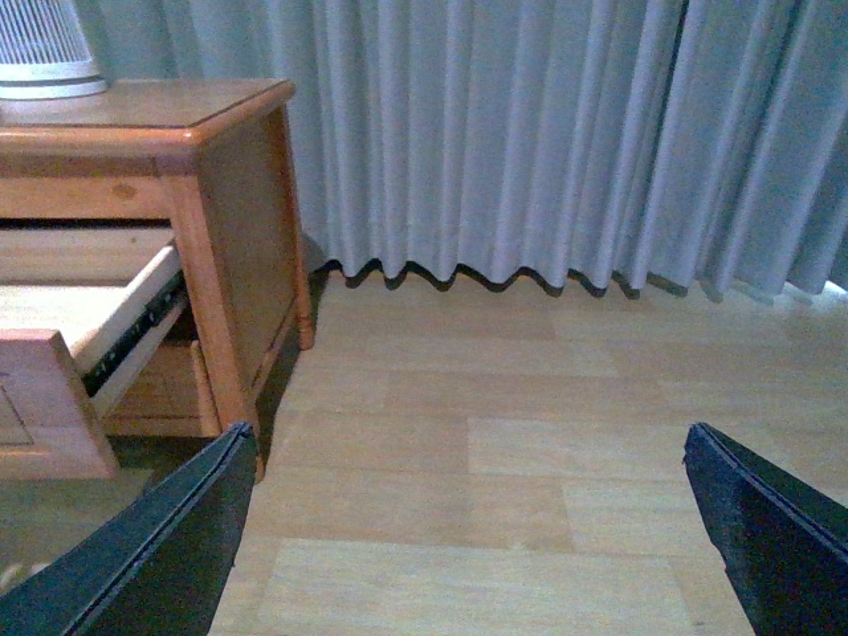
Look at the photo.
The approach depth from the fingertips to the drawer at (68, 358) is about 238 millimetres.
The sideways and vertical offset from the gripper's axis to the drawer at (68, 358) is 266 millimetres to the left and 141 millimetres down.
